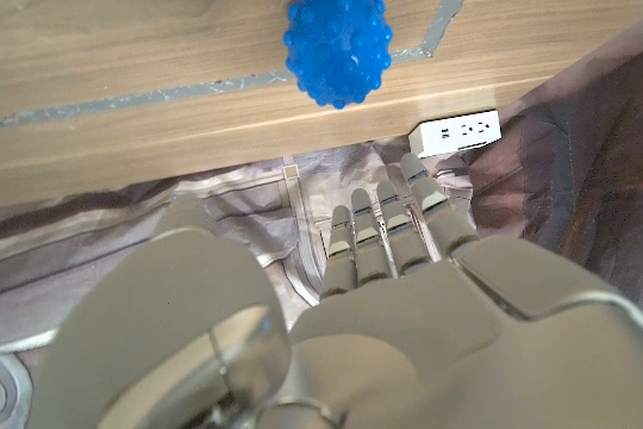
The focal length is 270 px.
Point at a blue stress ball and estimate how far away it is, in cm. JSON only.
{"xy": [336, 39], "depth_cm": 13.3}
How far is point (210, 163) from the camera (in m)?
0.454
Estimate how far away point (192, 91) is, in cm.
23.0
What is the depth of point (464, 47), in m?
0.244
